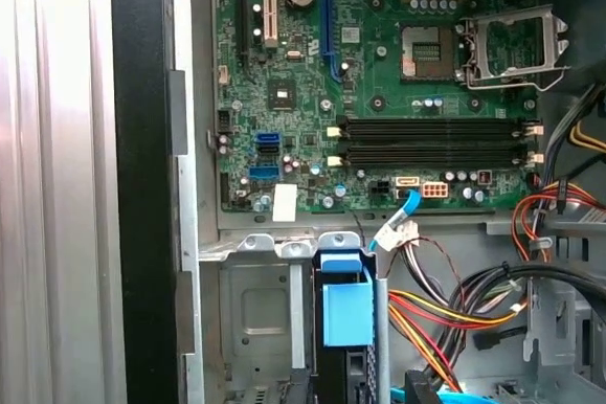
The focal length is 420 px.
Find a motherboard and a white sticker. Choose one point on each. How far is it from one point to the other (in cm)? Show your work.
Motherboard: pixel (356, 98), depth ≈ 31.2 cm
White sticker: pixel (286, 192), depth ≈ 25.4 cm
Gap across the image ≈ 8.9 cm
Depth gap = 31.2 - 25.4 = 5.8 cm
Distance = √(gap across the image² + depth gap²) = √(8.9² + 5.8²) = 10.6 cm
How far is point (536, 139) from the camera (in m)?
0.311
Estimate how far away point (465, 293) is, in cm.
28.8
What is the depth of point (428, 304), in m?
0.262
